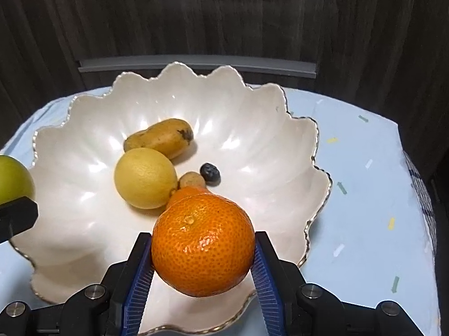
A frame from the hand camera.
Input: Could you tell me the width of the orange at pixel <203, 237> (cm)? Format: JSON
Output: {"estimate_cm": 4.0}
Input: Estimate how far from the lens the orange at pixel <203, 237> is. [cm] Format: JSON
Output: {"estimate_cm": 9.9}
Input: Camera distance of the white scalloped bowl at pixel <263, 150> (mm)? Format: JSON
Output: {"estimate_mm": 268}
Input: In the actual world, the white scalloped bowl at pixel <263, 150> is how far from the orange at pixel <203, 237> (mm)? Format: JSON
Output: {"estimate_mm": 185}
